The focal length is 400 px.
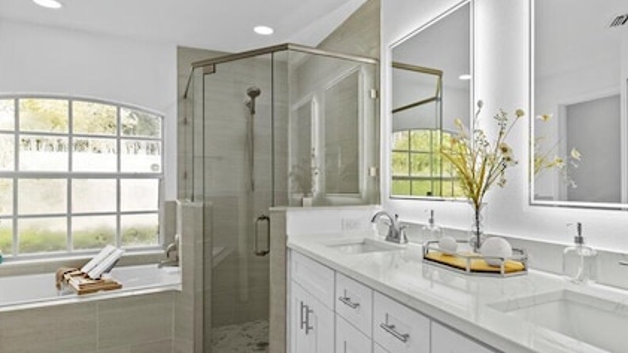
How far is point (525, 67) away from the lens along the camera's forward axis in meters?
1.48

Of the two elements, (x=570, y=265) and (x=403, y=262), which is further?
(x=403, y=262)

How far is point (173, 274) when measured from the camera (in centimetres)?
325

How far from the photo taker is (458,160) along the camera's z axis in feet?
5.55

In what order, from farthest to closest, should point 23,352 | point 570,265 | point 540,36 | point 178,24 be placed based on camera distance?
1. point 178,24
2. point 23,352
3. point 540,36
4. point 570,265

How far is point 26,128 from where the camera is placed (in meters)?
3.71

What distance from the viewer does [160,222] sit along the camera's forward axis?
3.97 meters

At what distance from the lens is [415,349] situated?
40.4 inches

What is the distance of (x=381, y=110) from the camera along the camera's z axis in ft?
8.40

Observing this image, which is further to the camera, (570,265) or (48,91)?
(48,91)

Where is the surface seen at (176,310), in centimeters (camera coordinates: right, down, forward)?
(-86, 87, 275)

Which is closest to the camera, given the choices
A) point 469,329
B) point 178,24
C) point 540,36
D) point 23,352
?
point 469,329

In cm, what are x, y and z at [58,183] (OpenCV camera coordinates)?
(-211, 7, 379)

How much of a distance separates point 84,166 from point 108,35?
114 cm

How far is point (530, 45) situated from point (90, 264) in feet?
10.6

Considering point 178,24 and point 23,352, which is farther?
point 178,24

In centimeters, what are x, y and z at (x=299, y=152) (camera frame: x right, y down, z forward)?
(-8, -15, 262)

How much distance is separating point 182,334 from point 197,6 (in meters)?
2.24

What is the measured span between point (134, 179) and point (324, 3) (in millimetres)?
2347

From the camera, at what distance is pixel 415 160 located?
219cm

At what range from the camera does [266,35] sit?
11.7 feet

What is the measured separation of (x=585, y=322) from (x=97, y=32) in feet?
13.2

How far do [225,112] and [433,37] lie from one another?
152 cm
